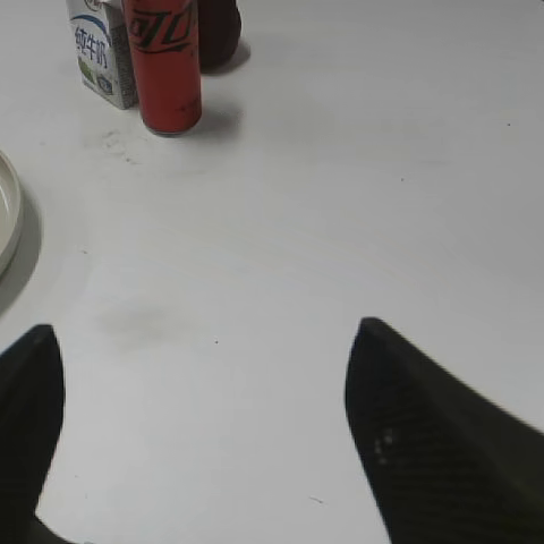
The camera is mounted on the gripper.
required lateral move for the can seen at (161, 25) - left
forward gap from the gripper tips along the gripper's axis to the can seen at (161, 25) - 34.4 centimeters
